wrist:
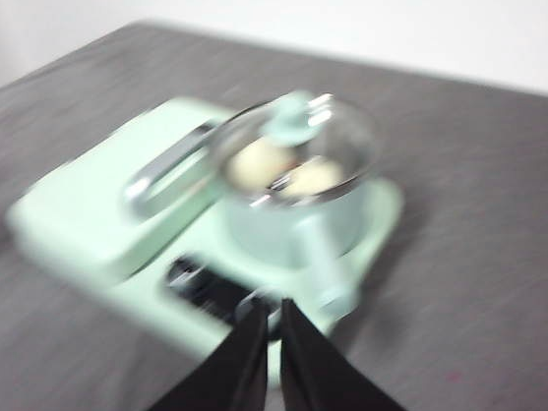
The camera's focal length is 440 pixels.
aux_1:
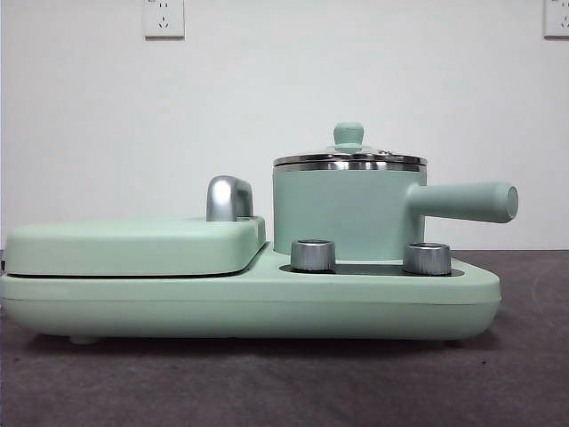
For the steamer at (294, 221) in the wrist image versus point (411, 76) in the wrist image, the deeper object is point (411, 76) in the wrist image.
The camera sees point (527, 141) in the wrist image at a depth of 0.618 metres.
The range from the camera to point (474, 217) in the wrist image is 0.520 metres.
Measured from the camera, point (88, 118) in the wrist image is 0.758 metres away.
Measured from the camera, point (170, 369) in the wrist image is 0.409 metres away.
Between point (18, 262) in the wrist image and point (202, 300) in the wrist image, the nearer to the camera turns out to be point (202, 300) in the wrist image.
